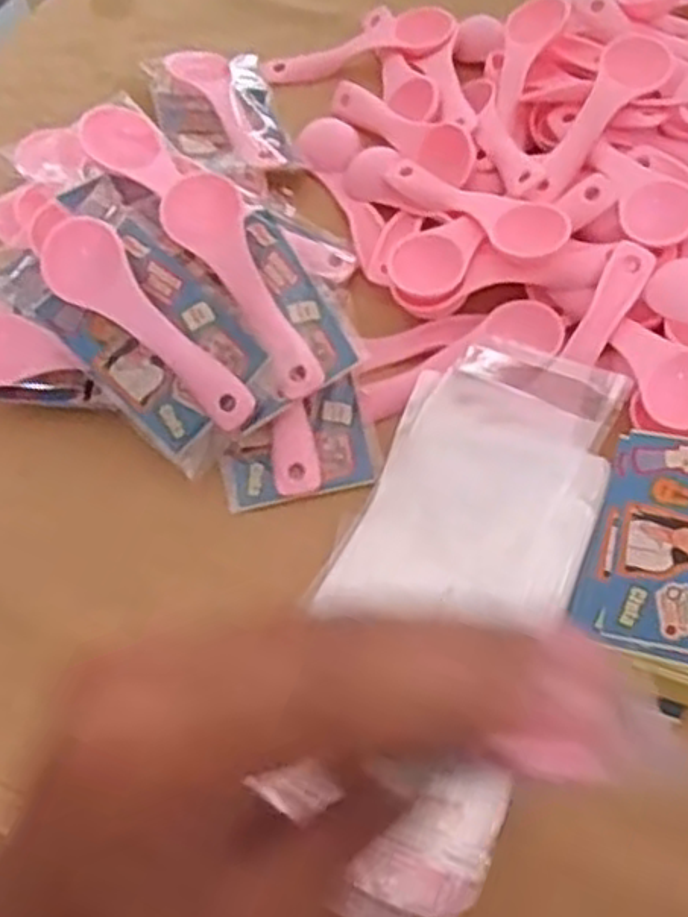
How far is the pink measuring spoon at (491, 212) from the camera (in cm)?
46.6
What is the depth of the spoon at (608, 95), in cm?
47.2
